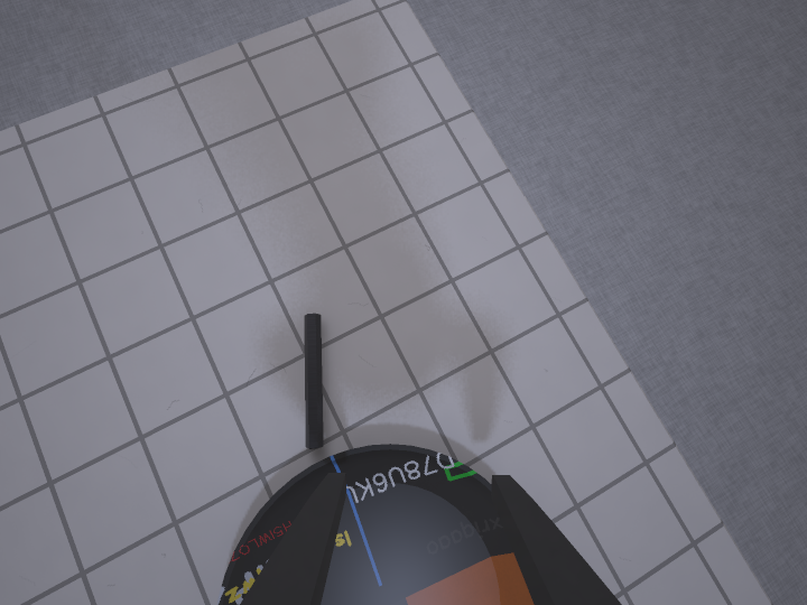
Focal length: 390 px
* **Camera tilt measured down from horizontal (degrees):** 79
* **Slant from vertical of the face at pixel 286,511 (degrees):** 59
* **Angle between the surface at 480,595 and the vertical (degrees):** 90
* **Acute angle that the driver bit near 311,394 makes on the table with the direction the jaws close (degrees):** 86
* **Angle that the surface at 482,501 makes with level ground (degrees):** 32
